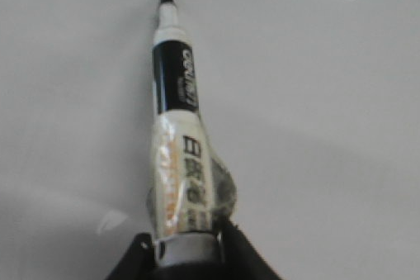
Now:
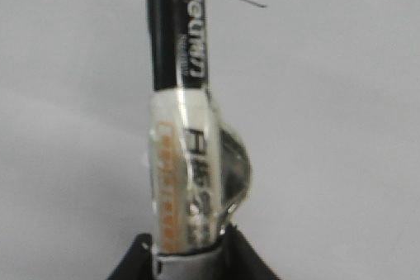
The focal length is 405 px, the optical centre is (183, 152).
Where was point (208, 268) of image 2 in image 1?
on the gripper
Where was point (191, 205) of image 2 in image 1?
moved
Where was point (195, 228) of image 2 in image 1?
moved
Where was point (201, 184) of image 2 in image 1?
moved
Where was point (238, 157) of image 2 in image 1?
moved
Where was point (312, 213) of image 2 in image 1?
out of view
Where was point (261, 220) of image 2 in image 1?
out of view
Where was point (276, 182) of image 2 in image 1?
out of view
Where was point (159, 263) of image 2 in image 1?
on the gripper
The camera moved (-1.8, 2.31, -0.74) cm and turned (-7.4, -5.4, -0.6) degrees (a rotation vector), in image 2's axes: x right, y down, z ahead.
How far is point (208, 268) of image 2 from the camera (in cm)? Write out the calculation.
Same point in image 1: it moves with the camera, so can't triangulate
Estimated depth ~ 9.2 cm
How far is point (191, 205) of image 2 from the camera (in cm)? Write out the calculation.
Same point in image 1: it moved, so can't triangulate
Estimated depth ~ 9.5 cm
